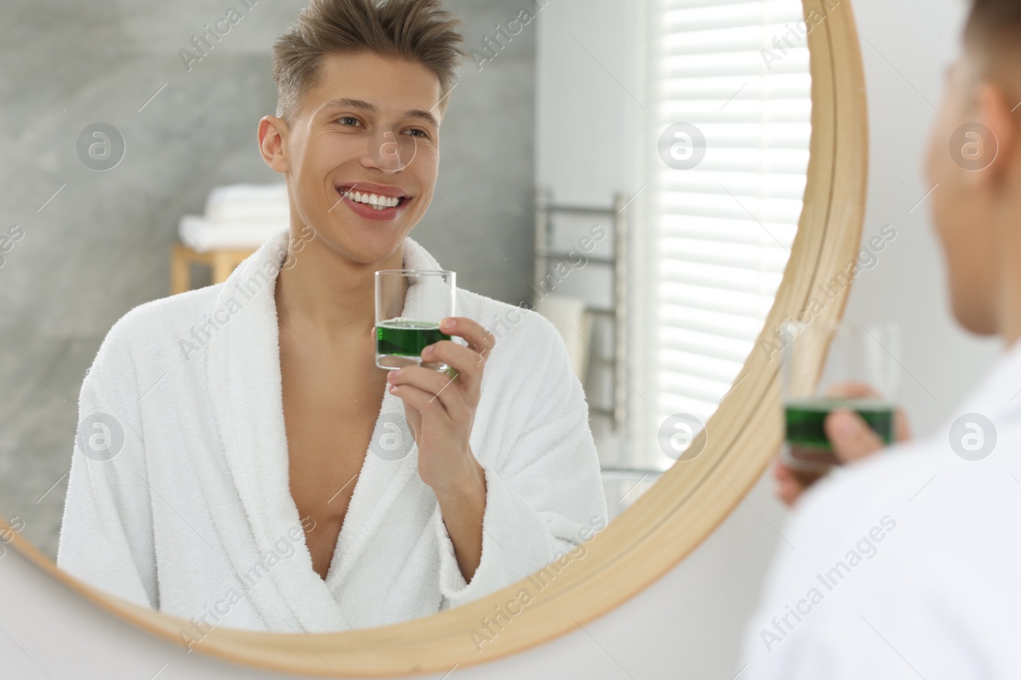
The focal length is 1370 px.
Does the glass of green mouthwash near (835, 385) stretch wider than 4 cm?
Yes.
